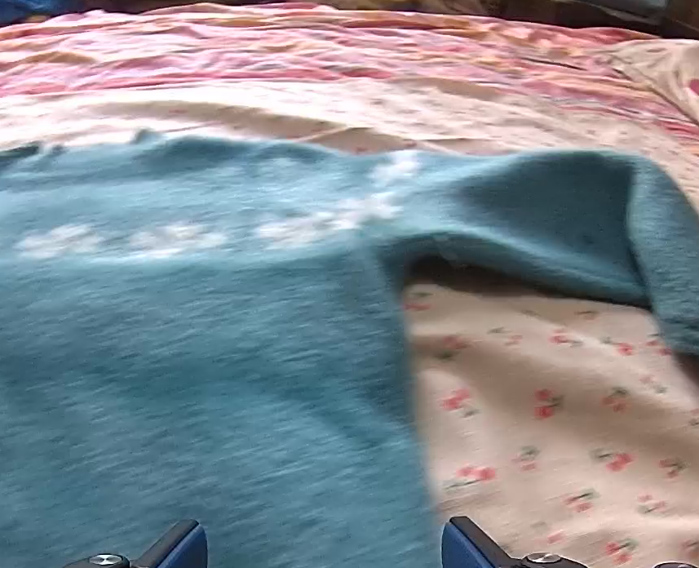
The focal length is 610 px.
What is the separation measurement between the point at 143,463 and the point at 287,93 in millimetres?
503

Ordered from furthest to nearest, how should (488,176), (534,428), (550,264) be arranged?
1. (488,176)
2. (550,264)
3. (534,428)

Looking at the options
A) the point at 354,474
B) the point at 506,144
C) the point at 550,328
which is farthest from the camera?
the point at 506,144

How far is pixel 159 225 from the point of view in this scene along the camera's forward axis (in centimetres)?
35.8

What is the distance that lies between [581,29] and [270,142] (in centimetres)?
115.9

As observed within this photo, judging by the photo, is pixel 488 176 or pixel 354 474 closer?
pixel 354 474

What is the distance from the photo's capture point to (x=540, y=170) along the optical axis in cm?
39.5

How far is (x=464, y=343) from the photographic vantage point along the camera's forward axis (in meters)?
0.290

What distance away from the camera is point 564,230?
14.89 inches

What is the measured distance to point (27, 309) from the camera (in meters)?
0.275

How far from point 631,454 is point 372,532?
0.142 meters

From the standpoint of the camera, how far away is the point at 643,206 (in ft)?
1.153

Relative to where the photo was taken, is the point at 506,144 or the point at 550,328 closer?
the point at 550,328

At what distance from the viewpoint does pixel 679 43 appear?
0.899 m

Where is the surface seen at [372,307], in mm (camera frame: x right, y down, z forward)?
(11, 11, 285)

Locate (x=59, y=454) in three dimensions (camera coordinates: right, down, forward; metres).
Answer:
(-0.114, 0.063, 0.212)

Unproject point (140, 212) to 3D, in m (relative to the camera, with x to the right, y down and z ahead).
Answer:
(-0.132, -0.048, 0.371)

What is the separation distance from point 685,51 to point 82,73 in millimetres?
929

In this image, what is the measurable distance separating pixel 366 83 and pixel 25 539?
614 mm

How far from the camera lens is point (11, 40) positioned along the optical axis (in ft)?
3.096

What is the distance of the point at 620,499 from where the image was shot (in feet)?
0.764

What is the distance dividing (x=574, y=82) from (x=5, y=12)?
1.706 m
